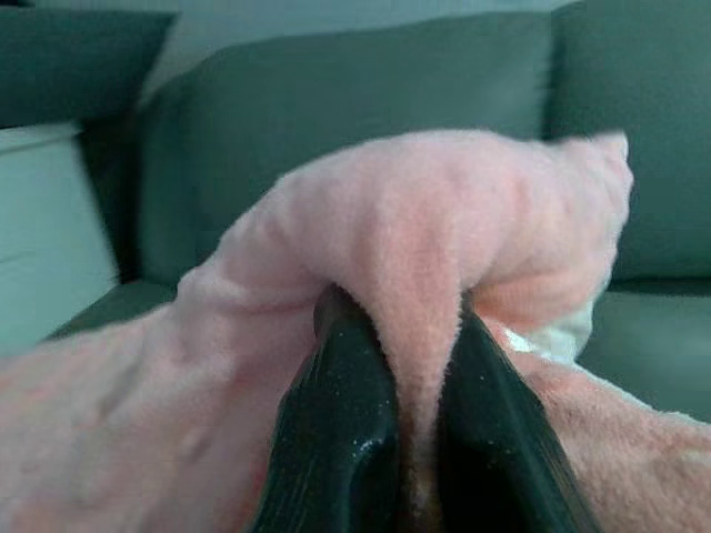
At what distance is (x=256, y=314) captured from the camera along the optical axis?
0.12m

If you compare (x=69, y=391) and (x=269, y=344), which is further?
(x=69, y=391)

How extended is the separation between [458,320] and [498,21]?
59.0cm

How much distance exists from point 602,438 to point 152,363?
0.11 meters

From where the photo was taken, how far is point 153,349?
0.427 feet

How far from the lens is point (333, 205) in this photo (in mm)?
86

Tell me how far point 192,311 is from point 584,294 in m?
0.11

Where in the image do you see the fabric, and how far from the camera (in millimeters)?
(444, 222), 74 millimeters

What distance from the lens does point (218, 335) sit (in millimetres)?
119

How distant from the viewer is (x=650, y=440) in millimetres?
71

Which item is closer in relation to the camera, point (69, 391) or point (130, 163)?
point (69, 391)

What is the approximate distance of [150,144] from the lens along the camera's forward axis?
0.81 m

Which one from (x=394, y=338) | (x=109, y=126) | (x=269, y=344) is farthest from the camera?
(x=109, y=126)

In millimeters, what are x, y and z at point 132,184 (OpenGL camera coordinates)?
(-417, 148, -833)

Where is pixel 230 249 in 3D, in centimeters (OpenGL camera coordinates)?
(-3.5, 0.4, -12.3)

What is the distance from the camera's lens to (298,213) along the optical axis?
0.10m

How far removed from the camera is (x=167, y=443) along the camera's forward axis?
110 mm

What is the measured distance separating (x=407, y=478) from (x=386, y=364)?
0.02 meters
